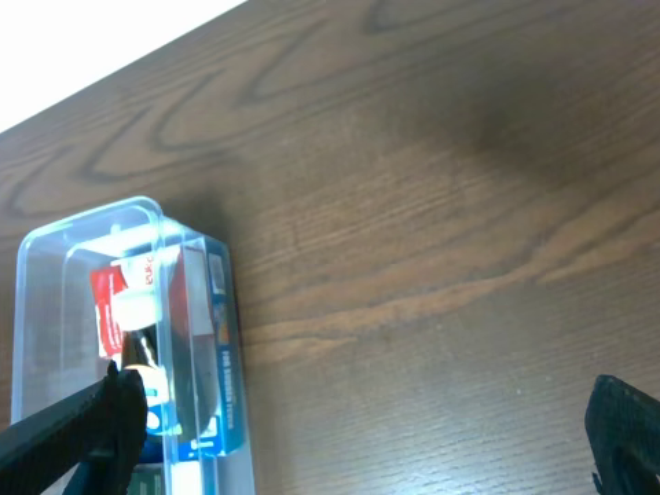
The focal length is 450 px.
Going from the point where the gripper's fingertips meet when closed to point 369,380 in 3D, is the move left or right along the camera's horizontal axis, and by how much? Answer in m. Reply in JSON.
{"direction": "right", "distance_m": 0.022}

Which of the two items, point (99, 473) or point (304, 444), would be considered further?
point (304, 444)

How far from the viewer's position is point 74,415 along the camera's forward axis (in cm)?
7.9

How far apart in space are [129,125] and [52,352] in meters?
0.240

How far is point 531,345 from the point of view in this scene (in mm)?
294

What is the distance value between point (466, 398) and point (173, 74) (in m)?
0.411

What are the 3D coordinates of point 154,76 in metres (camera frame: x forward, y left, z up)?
(0.476, 0.181, 0.178)

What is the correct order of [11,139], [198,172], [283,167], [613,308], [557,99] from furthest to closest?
[11,139] → [198,172] → [283,167] → [557,99] → [613,308]

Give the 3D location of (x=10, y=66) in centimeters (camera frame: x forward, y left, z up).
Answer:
(46.1, 31.3, 17.8)

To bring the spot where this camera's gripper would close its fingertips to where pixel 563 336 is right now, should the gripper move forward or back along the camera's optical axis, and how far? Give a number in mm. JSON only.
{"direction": "forward", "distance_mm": 193}

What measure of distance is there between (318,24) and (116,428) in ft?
1.317

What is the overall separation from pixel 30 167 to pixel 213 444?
38.9cm

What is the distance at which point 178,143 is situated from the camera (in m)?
0.447

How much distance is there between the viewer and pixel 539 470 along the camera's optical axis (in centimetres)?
27.9

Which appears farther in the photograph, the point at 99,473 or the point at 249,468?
the point at 249,468

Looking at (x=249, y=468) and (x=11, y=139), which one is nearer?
(x=249, y=468)

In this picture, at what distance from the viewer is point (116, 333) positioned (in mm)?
344

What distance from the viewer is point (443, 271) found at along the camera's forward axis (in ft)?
1.069

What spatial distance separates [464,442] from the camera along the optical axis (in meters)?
0.300

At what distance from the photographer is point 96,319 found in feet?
1.167

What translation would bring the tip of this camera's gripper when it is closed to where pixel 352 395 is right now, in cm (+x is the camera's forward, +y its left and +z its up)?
(24.2, -1.0, -7.7)

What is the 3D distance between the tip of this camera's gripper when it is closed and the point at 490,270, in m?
0.245

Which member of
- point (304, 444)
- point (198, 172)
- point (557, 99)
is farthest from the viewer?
point (198, 172)

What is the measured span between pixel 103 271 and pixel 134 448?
0.306 meters

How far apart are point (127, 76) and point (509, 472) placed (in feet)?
1.684

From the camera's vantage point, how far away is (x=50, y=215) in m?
0.497

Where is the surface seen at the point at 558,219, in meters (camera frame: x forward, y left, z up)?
(0.301, -0.161, 0.020)
